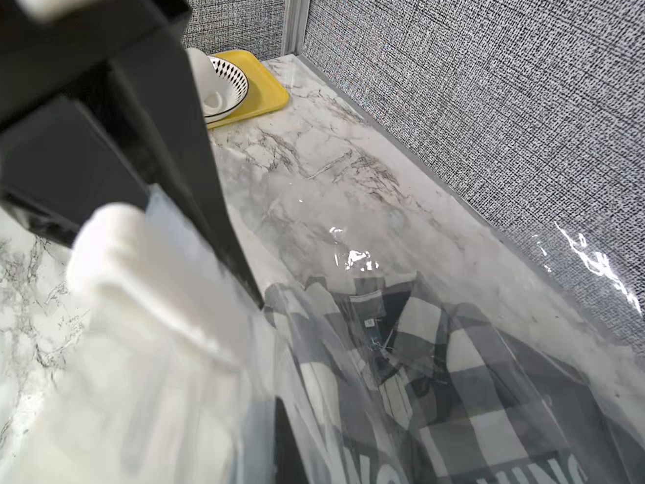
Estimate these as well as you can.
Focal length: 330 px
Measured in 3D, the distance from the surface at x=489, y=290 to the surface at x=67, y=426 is 0.55 m.
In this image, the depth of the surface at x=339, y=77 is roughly 0.81 m.
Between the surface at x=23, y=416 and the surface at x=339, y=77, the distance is 0.82 m.
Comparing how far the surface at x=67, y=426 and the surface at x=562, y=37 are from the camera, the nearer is the surface at x=67, y=426.
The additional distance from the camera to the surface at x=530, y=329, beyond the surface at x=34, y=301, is 0.14 m.
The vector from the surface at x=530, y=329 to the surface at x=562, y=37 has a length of 0.36 m.
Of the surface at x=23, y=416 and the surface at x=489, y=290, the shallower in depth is the surface at x=23, y=416.
